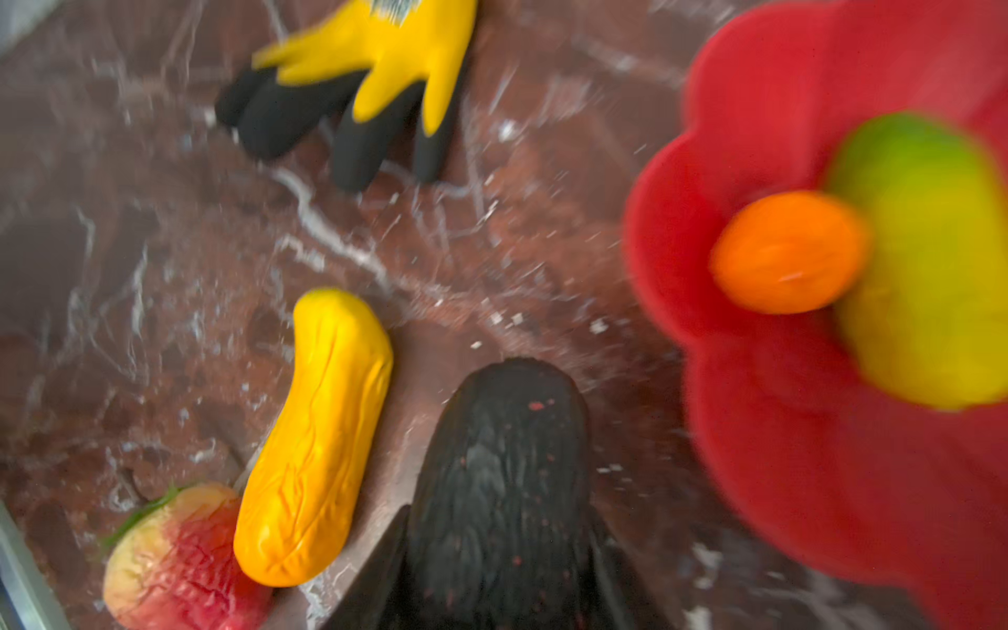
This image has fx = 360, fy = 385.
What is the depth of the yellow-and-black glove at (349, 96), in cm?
18.8
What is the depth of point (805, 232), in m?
0.140
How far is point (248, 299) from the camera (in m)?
0.212
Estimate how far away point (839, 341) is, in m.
0.169
